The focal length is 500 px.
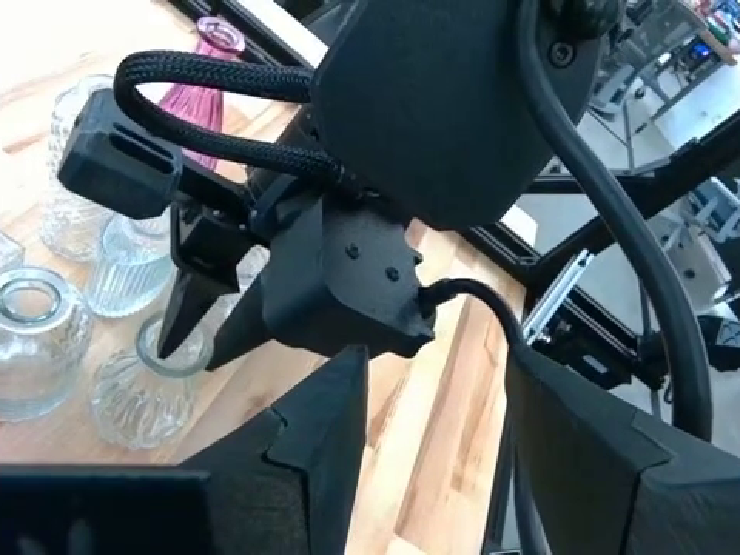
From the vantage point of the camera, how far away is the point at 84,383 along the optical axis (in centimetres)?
32.9

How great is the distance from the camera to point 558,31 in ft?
0.38

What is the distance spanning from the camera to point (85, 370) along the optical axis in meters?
0.33

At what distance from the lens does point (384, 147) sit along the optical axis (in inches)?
4.87

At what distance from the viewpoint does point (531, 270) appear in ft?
2.39

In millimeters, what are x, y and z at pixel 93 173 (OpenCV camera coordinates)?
(-88, -33, 164)

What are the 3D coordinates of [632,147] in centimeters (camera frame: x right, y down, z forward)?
(211.9, -105.0, 388.8)

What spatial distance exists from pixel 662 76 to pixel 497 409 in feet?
16.26

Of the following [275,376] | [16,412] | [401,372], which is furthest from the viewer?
[401,372]

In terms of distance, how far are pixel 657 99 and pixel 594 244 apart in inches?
186.78

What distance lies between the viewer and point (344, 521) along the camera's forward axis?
0.08 metres

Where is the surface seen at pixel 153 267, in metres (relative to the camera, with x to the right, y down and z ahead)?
(-0.142, -0.007, 0.335)

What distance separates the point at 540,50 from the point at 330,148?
2.16 inches

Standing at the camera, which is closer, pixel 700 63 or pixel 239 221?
pixel 239 221

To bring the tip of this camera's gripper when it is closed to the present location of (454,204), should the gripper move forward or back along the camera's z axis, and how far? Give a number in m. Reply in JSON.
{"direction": "forward", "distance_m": 0.024}

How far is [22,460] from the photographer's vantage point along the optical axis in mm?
291

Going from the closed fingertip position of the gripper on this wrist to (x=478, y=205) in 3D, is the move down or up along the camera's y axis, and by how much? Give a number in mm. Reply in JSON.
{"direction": "up", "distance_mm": 39}

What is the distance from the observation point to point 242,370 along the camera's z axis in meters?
0.44

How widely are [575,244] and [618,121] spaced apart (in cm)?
409.4

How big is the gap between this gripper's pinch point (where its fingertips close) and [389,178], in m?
0.05

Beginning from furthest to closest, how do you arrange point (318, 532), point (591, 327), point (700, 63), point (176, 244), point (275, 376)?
point (700, 63), point (591, 327), point (275, 376), point (176, 244), point (318, 532)

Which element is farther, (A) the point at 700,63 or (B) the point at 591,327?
(A) the point at 700,63

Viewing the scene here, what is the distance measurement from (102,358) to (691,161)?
610mm

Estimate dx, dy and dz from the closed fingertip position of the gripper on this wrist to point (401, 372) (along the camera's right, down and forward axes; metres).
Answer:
(0.018, 0.081, 0.424)

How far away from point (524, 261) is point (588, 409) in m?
0.70

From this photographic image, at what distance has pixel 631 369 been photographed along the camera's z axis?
76.9cm
